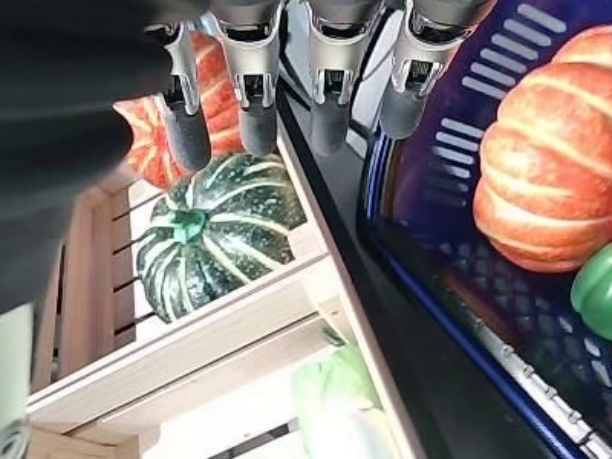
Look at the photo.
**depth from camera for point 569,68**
Roughly 40.8 centimetres from the viewpoint.

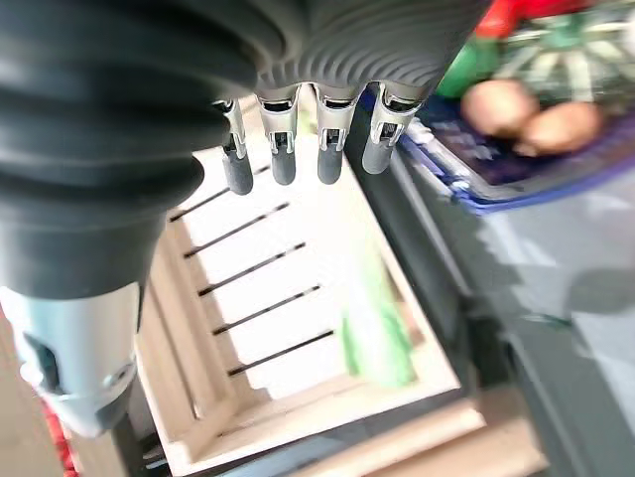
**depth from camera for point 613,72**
Roughly 35.7 centimetres from the viewpoint.

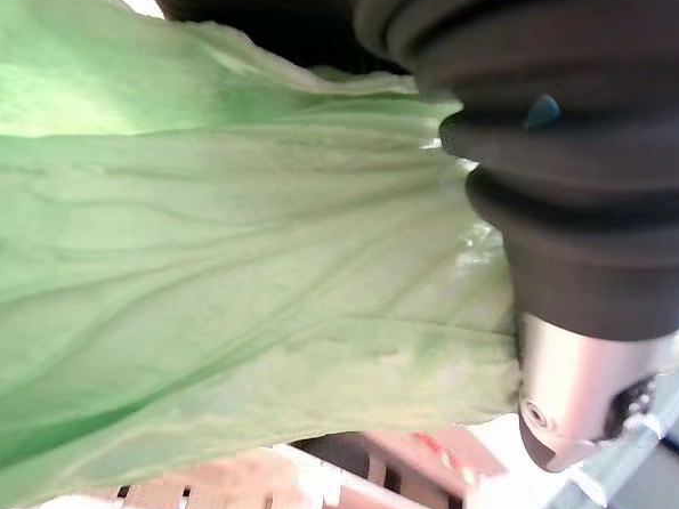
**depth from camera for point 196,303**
Roughly 11.1 centimetres from the viewpoint.

